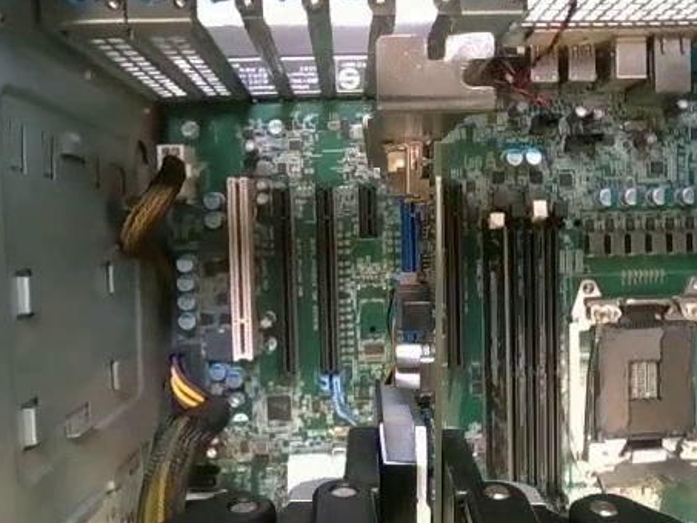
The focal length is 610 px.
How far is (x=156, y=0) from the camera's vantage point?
18.2 cm

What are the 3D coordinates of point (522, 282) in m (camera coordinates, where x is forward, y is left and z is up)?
(0.293, -0.085, -0.010)

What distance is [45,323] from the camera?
0.189 m

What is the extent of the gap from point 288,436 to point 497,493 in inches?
8.04

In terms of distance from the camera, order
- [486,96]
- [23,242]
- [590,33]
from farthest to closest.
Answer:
[590,33], [23,242], [486,96]

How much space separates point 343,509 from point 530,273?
0.215 metres

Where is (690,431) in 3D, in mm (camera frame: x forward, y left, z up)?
(296, -170, -85)

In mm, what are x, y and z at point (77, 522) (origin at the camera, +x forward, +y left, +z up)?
(206, 92, -89)

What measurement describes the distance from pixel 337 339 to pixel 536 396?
0.101 metres

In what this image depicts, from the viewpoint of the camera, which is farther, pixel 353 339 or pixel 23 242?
pixel 353 339

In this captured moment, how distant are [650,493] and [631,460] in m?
0.023

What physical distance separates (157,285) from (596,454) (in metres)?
0.229

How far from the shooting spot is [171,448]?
22.0cm

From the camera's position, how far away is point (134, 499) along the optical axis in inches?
10.19

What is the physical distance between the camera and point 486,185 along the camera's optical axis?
295 millimetres

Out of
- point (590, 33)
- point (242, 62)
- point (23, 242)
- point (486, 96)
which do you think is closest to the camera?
point (486, 96)

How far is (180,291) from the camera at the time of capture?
0.293 m

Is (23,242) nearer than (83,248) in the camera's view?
Yes

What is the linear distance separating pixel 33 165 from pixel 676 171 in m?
0.281

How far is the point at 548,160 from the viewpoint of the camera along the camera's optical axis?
29.5 centimetres

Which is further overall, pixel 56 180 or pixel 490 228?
pixel 490 228

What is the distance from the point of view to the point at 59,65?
0.658 feet

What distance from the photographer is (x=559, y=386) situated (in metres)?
0.296
